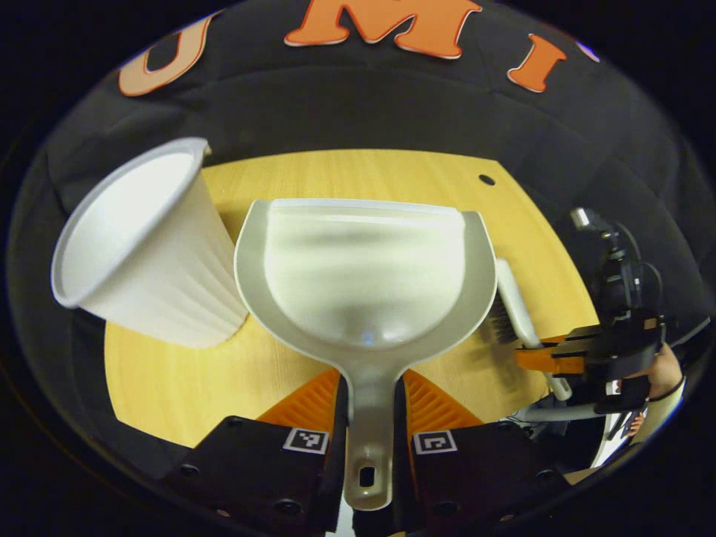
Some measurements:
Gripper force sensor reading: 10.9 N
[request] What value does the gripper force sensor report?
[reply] 10.9 N
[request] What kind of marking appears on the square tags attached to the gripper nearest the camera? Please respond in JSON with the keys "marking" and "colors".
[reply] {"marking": "blocky fiducial-style pattern", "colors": ["black", "white"]}
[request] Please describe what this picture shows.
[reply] A gripper with orange fingers holds a pale dustpan above a light wooden surface, with a white bin on the left, a white-handled brush held by another gripper on the right, and orange letters on dark fabric behind.
[request] Is the wooden desk @ (x=368, y=176) further away from the camera than the dustpan @ (x=365, y=271)?
[reply] yes
